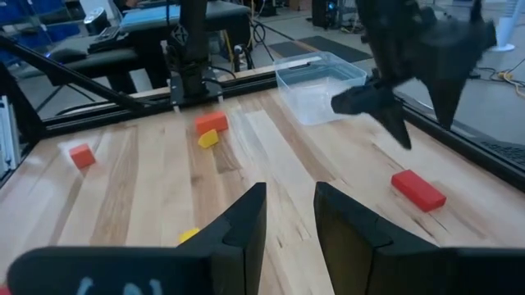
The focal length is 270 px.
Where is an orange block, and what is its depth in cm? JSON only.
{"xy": [212, 121], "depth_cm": 51.4}
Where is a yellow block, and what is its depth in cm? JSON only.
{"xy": [208, 139], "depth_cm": 48.7}
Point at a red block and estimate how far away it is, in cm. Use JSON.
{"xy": [416, 188], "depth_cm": 33.6}
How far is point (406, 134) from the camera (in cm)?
31.4
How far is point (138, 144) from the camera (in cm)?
52.3
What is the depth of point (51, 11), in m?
4.370
